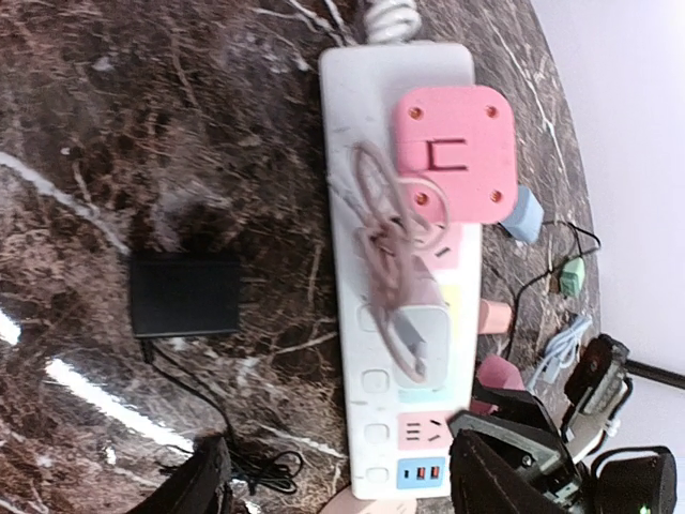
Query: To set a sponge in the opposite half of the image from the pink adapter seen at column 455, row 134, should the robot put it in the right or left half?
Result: Left.
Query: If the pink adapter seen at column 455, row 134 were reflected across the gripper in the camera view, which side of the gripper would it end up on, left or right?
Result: Left.
